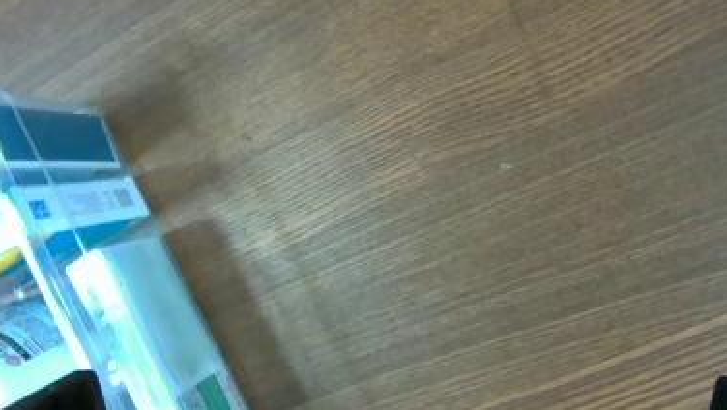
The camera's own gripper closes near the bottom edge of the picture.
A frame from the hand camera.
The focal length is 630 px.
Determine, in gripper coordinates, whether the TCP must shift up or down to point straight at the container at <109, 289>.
Down.
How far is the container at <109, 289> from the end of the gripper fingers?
10.3 inches.
